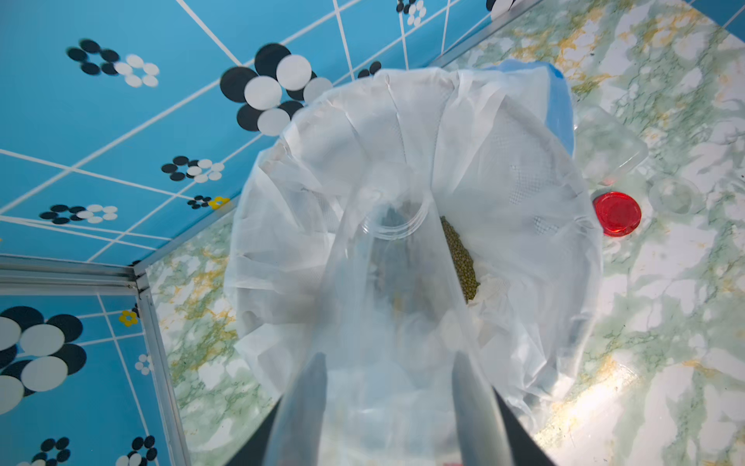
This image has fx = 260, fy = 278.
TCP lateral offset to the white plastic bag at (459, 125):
Right 6 cm.
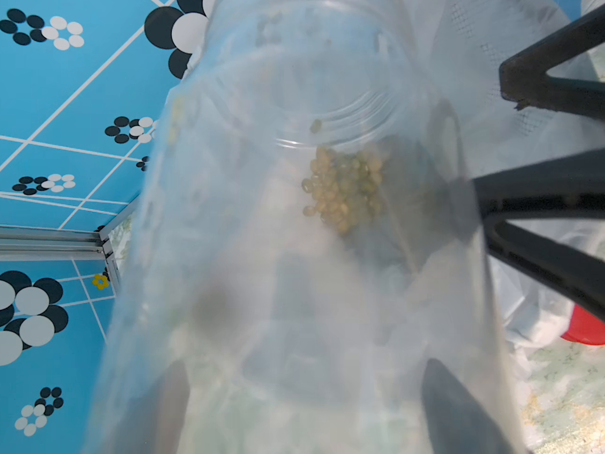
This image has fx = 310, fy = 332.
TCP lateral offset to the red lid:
Right 27 cm.
